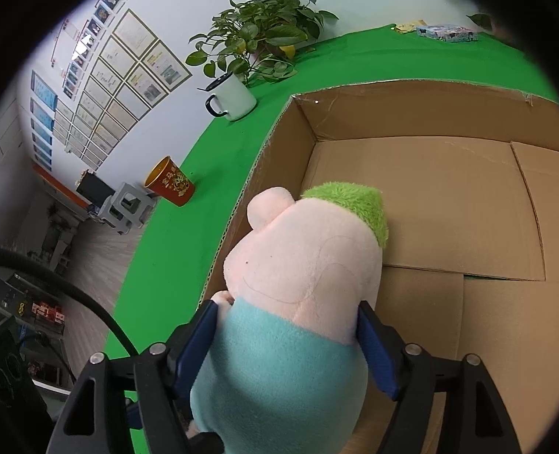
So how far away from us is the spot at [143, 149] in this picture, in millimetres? 1729 mm
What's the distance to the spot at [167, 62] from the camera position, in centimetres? 95.9 cm
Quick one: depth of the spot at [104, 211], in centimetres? 214.0 cm
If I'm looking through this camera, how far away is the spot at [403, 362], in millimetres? 63 mm
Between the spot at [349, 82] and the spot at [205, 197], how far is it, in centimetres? 40.0 cm
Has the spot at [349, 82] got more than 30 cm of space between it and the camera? yep
